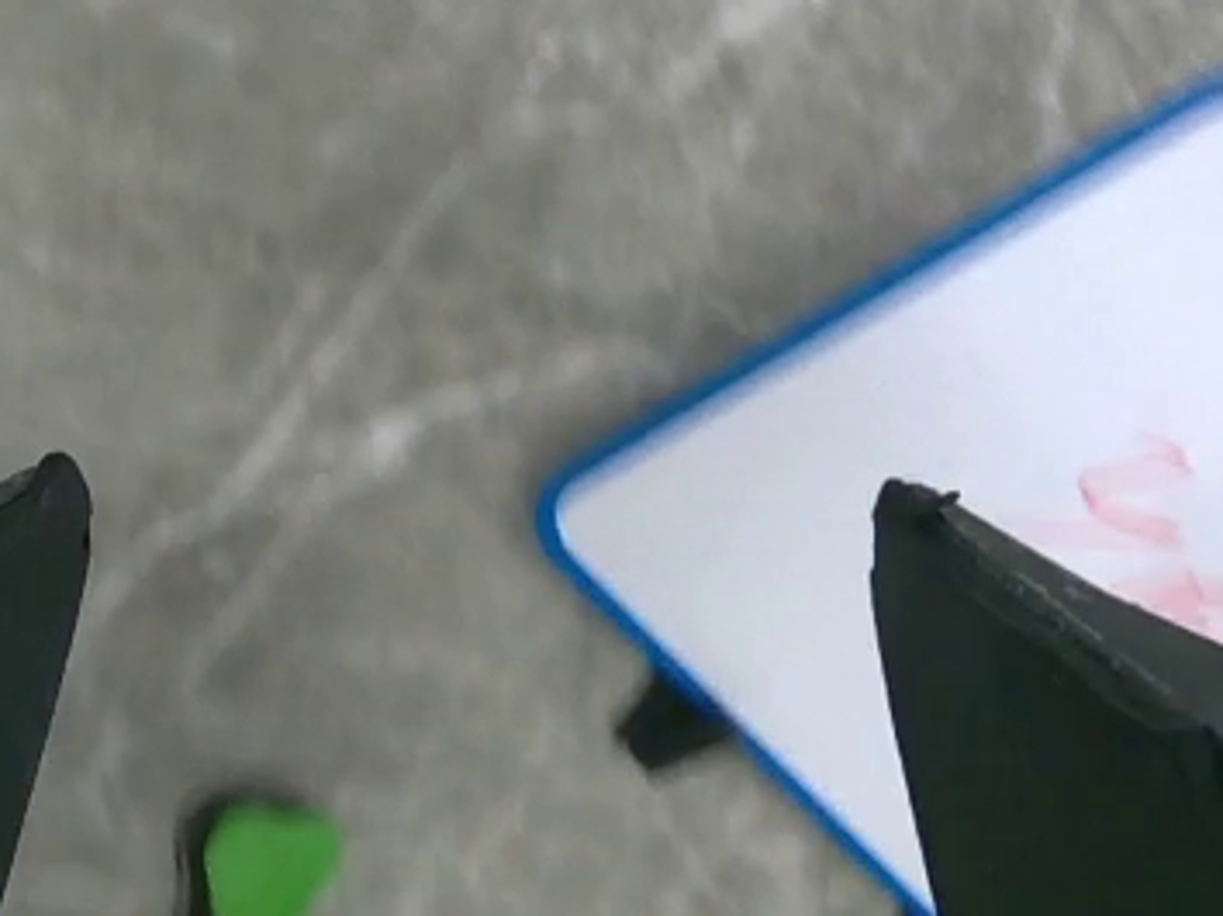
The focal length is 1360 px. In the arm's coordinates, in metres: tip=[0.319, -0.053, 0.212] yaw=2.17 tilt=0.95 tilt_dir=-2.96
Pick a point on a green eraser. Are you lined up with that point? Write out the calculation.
Green eraser: pixel (264, 862)
Spot straight below the gripper: (93, 382)
Gap right in the image ≈ 0.037 m
Gap up in the image ≈ -0.120 m
Image right, in the arm's axes = (cos(yaw), sin(yaw)) = (cos(2.17), sin(2.17)) = (-0.564, 0.826)
Image up, in the arm's axes = (-sin(yaw), cos(yaw)) = (-0.826, -0.564)
Move = gap right · image right + gap up · image up = 0.037 · (-0.564, 0.826) + (-0.120) · (-0.826, -0.564) = (0.078, 0.098) m
New position = tip + move = (0.319, -0.053) + (0.078, 0.098) = (0.397, 0.045) m
Length of the move = √(0.078² + 0.098²) = 0.125 m
Lined up (within 0.02 m)? 0.125 ≥ 0.02, so no
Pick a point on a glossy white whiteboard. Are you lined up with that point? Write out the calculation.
Glossy white whiteboard: pixel (1169, 368)
Spot straight below the gripper: (93, 382)
Gap right in the image ≈ 0.229 m
Gap up in the image ≈ 0.006 m
Image right, in the arm's axes = (cos(yaw), sin(yaw)) = (cos(2.17), sin(2.17)) = (-0.564, 0.826)
Image up, in the arm's axes = (-sin(yaw), cos(yaw)) = (-0.826, -0.564)
Move = gap right · image right + gap up · image up = 0.229 · (-0.564, 0.826) + 0.006 · (-0.826, -0.564) = (-0.134, 0.186) m
New position = tip + move = (0.319, -0.053) + (-0.134, 0.186) = (0.185, 0.133) m
Length of the move = √((-0.134)² + 0.186²) = 0.229 m
Lined up (within 0.02 m)? 0.229 ≥ 0.02, so no
